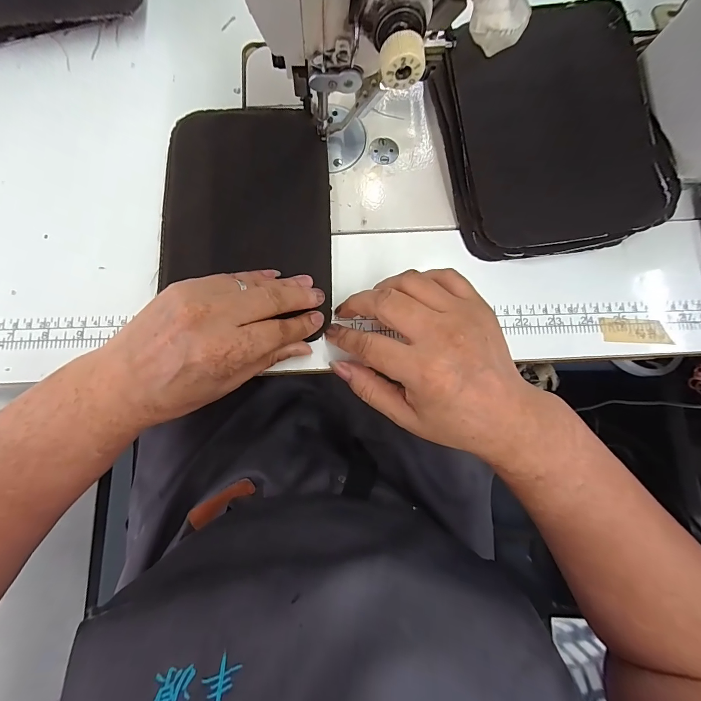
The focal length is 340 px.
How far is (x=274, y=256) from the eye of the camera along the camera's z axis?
25.5 cm

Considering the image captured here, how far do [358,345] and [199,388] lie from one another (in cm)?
9.8

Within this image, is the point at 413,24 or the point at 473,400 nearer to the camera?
the point at 413,24

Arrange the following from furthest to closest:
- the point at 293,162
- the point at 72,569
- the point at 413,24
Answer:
1. the point at 72,569
2. the point at 293,162
3. the point at 413,24

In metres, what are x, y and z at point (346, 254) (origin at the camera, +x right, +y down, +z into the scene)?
(-0.004, -0.075, 0.261)

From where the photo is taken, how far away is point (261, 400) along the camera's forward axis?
45.0 cm

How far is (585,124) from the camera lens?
0.271m

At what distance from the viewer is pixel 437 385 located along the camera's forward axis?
0.641 feet

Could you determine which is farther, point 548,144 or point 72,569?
point 72,569

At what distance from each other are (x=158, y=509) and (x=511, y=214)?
0.435m

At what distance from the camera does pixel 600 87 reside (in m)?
0.271

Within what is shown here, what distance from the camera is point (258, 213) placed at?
256 mm

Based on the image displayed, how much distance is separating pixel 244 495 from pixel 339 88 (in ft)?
1.175

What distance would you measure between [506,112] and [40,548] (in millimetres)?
680

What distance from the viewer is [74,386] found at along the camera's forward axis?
0.187 metres

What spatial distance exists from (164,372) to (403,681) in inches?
7.72

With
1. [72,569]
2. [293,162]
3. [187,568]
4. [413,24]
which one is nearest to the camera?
[413,24]

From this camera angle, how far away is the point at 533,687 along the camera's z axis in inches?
7.30

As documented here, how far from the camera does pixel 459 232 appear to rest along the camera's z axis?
0.274 metres

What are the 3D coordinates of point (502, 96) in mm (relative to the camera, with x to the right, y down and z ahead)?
(118, -199, 264)

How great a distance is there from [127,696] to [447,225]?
334 millimetres

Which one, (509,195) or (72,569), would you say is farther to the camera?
(72,569)

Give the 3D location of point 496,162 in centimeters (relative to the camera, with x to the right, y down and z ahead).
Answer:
(11.3, -14.9, 26.7)
